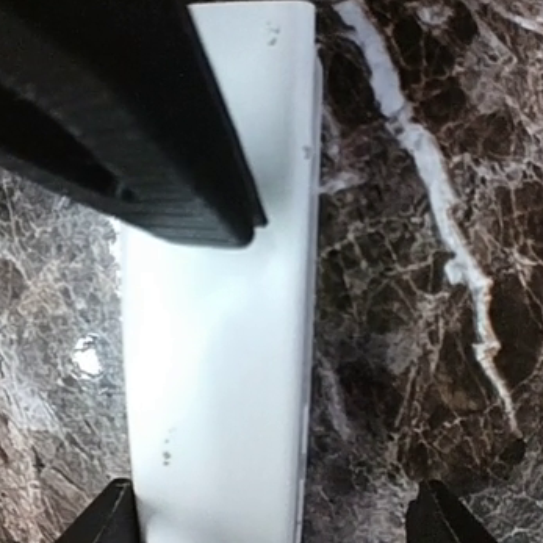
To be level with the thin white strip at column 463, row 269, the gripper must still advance two centimetres.
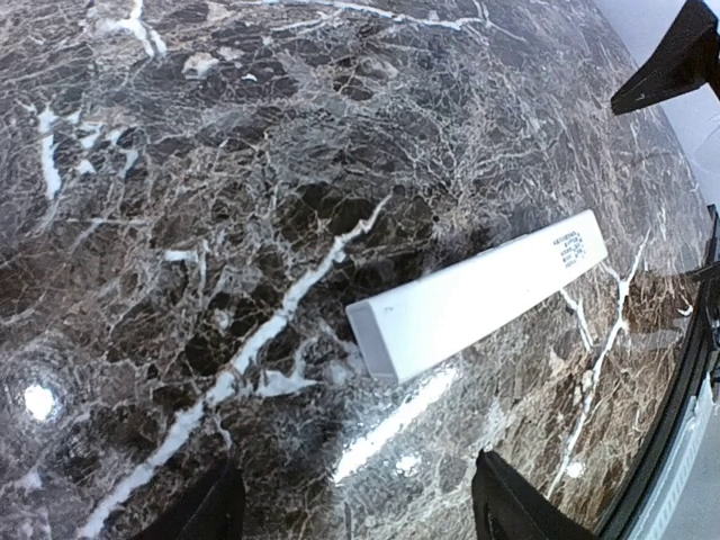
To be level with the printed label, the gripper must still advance nine centimetres.
